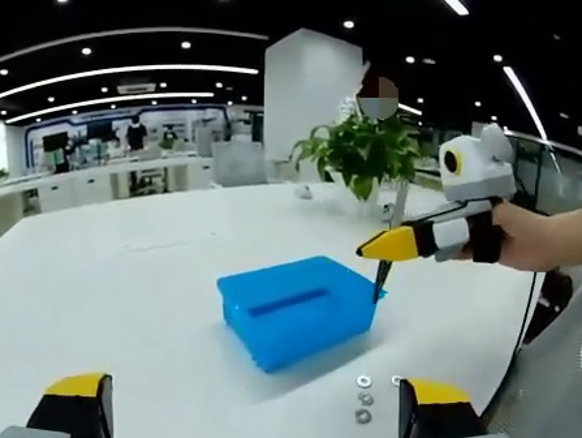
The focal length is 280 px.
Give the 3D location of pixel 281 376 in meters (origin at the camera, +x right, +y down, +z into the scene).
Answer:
(-0.006, 0.150, 0.234)

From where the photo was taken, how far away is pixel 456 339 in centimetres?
28.7

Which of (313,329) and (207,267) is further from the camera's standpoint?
(207,267)

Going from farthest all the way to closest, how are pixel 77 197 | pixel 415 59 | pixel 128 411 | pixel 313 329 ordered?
pixel 415 59
pixel 77 197
pixel 313 329
pixel 128 411

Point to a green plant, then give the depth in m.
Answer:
(361,150), 0.686 m

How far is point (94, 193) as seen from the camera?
6.816 ft

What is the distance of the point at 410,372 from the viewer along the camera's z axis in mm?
240

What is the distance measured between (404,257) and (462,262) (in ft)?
1.424

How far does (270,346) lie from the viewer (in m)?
0.225

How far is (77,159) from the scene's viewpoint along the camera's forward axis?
4.031m

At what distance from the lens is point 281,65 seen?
325.1cm

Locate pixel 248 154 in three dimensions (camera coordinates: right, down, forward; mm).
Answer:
(-362, -563, 2319)

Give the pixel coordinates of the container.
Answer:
[296, 316]

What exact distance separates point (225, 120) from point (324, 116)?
247.5 cm

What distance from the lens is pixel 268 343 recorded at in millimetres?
224

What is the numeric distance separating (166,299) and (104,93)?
567.5 cm

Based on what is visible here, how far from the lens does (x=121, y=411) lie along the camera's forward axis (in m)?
0.160

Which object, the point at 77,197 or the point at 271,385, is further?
the point at 77,197

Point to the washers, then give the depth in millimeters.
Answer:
(365,399), 207 millimeters

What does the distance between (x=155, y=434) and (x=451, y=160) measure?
1.200 ft
